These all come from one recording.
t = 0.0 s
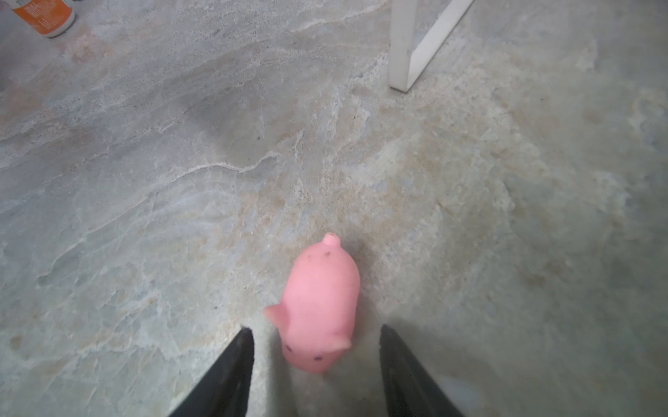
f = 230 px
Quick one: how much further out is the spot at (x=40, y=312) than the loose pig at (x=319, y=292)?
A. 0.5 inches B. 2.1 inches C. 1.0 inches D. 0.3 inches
B. 2.1 inches
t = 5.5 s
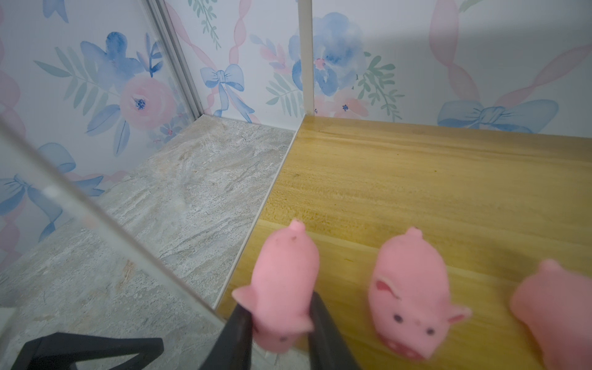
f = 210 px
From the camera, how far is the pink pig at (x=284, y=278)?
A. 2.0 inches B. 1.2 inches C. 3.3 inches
C. 3.3 inches
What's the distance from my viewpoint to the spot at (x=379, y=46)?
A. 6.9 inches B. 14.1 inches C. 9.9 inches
B. 14.1 inches
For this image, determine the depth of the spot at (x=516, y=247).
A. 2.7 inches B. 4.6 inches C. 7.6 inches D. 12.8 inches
B. 4.6 inches
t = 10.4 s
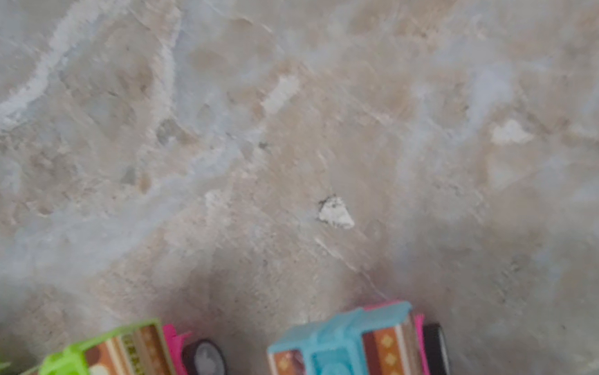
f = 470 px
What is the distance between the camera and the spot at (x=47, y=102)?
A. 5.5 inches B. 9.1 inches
A. 5.5 inches
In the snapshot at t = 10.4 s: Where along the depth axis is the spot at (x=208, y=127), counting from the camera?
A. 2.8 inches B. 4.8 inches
B. 4.8 inches
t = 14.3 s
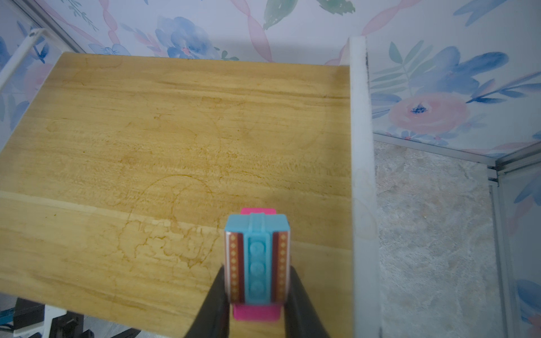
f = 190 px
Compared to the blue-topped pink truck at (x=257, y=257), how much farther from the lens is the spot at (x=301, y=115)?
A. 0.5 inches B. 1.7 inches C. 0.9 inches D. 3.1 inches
D. 3.1 inches
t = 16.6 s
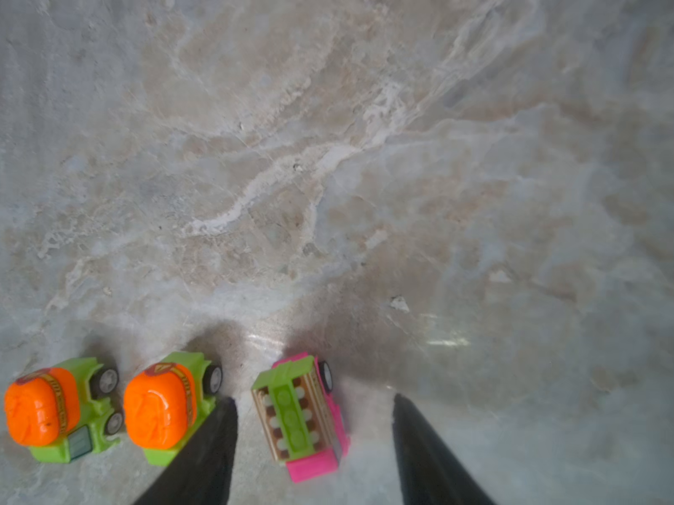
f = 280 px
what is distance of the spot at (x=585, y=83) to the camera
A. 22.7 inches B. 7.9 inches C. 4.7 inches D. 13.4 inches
C. 4.7 inches
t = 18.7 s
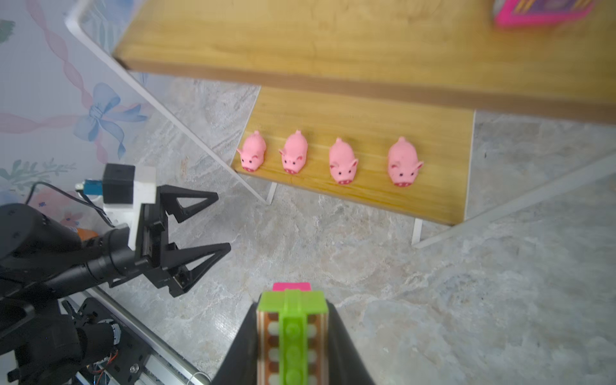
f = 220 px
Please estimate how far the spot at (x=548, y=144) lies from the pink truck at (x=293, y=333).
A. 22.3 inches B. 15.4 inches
A. 22.3 inches
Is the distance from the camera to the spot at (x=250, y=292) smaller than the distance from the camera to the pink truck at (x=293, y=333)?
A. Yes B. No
B. No
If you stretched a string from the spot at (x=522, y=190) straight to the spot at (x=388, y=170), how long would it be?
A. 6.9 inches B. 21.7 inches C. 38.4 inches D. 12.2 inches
D. 12.2 inches
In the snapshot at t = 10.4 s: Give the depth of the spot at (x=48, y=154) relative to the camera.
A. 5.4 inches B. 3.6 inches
A. 5.4 inches
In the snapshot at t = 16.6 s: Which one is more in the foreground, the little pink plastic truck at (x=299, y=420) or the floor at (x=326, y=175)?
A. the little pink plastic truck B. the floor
A. the little pink plastic truck
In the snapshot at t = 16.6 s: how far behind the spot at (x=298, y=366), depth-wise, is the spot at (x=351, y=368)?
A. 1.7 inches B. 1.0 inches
B. 1.0 inches
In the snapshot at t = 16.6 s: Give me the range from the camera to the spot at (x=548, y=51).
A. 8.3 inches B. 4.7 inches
B. 4.7 inches
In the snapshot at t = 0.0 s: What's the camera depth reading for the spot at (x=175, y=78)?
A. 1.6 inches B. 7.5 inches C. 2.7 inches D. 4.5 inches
B. 7.5 inches
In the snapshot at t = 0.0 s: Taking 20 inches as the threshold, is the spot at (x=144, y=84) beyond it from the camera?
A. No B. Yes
A. No
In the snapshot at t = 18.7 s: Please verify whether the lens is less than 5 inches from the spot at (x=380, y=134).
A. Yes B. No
B. No
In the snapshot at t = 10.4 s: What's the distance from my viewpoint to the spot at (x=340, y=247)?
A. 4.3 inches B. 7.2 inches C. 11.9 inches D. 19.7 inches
A. 4.3 inches
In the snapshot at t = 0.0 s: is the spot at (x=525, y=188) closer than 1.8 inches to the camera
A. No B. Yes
A. No
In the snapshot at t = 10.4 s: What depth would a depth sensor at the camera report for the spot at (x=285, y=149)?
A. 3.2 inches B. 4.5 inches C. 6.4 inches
B. 4.5 inches
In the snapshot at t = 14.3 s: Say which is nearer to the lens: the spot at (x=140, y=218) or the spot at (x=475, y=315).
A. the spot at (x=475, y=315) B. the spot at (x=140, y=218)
B. the spot at (x=140, y=218)
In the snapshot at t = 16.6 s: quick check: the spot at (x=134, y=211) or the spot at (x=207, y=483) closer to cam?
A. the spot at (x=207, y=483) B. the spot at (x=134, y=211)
A. the spot at (x=207, y=483)
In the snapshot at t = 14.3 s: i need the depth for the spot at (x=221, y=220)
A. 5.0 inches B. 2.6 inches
A. 5.0 inches
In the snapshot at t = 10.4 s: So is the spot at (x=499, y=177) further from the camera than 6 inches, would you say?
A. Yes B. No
B. No
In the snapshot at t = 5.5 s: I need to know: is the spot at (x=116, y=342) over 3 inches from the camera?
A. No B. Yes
B. Yes
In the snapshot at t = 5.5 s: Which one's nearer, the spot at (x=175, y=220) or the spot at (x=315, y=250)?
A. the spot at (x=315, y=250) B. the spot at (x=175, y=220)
A. the spot at (x=315, y=250)
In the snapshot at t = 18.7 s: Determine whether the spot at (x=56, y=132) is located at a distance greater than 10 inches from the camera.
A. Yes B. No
A. Yes
